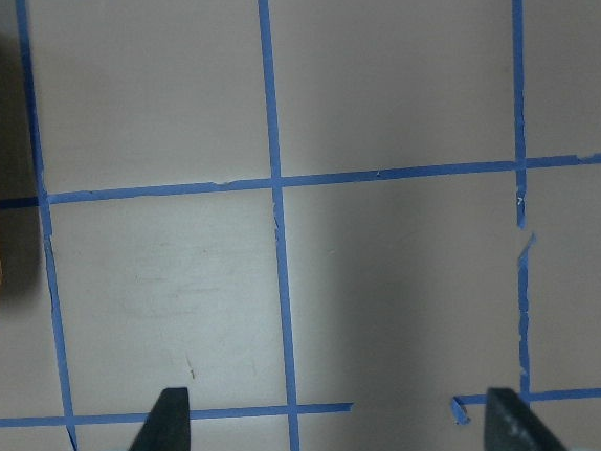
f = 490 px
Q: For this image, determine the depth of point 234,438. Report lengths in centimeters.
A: 51.4 centimeters
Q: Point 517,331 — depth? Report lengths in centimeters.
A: 49.4 centimeters
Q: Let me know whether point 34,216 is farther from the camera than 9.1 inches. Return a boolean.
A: true
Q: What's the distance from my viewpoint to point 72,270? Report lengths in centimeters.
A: 49.8 centimeters
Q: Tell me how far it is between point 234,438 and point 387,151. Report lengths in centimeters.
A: 34.0 centimeters
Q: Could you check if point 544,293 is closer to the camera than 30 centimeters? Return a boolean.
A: false
